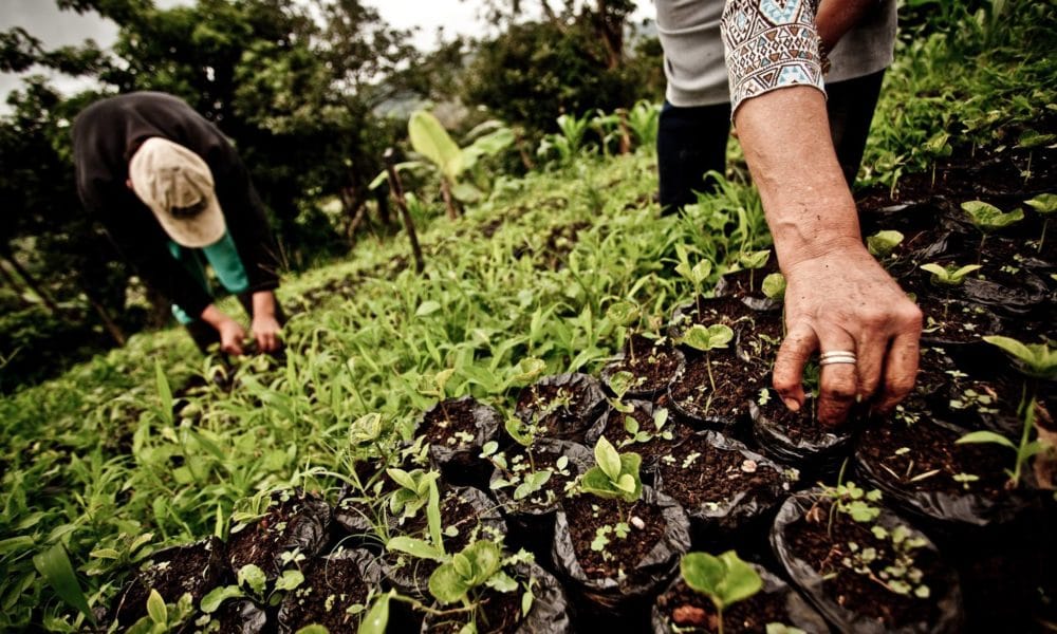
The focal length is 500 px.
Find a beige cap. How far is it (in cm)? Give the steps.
Position in the image: (178, 191)
Edges: (143, 142), (212, 242)
Size in pixels = √((212 − 143)² + (242 − 142)²) = 121 px
Actual size ≈ 24.6 cm
Distance = focal length × actual size ÷ size in pixels = 500 × 24.6 ÷ 121 = 101.7 cm
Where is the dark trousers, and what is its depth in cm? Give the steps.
Position in the image: (712, 130)
Edges: (657, 162), (875, 107)
Size in pixels = √((875 − 657)² + (162 − 107)²) = 225 px
Actual size ≈ 41.2 cm
Distance = focal length × actual size ÷ size in pixels = 500 × 41.2 ÷ 225 = 91.6 cm
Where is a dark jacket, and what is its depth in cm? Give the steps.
Position in the image: (136, 221)
Edges: (88, 107), (257, 288)
Size in pixels = √((257 − 88)² + (288 − 107)²) = 248 px
Actual size ≈ 54.8 cm
Distance = focal length × actual size ÷ size in pixels = 500 × 54.8 ÷ 248 = 110.5 cm
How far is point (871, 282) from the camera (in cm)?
46.6
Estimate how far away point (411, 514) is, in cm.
54.3
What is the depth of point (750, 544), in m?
0.510
